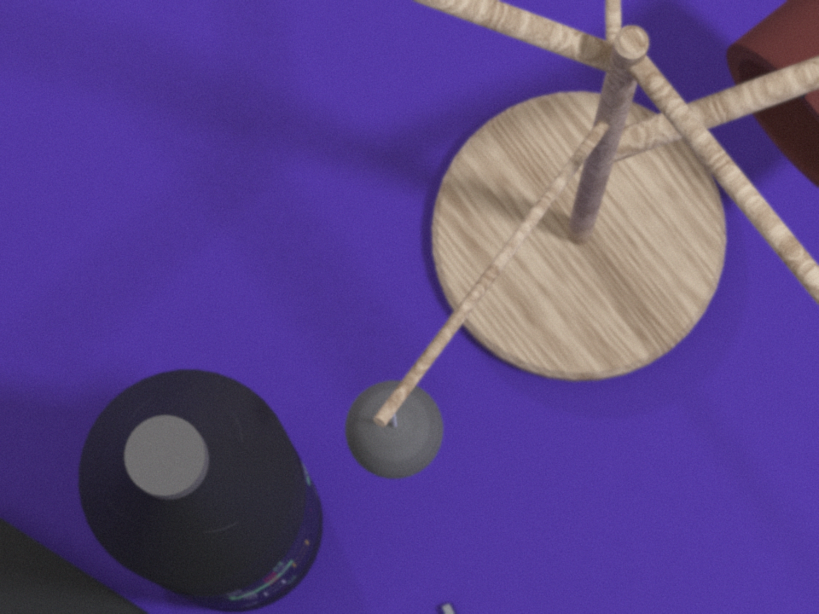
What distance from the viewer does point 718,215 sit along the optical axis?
1223mm

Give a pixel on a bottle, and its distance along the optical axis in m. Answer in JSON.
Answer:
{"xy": [200, 491], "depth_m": 0.929}

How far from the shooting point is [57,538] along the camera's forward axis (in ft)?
3.982

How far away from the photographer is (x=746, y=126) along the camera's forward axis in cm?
124.5

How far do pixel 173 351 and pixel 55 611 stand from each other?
14.2 centimetres

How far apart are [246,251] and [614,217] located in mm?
187

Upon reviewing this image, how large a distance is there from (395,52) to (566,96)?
0.302 feet

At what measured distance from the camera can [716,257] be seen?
47.99 inches

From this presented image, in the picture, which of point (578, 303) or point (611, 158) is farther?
point (578, 303)

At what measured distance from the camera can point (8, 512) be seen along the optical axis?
3.990ft

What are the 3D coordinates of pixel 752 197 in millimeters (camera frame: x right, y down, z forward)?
(124, -40, 880)

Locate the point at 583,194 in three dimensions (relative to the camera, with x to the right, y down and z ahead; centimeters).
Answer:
(8.0, -5.2, 111.1)

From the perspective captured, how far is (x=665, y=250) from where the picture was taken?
48.03 inches

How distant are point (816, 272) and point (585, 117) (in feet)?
1.221

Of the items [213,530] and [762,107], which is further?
[762,107]

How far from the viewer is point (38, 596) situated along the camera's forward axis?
1.197 meters

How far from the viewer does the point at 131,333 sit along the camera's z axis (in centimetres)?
123.1
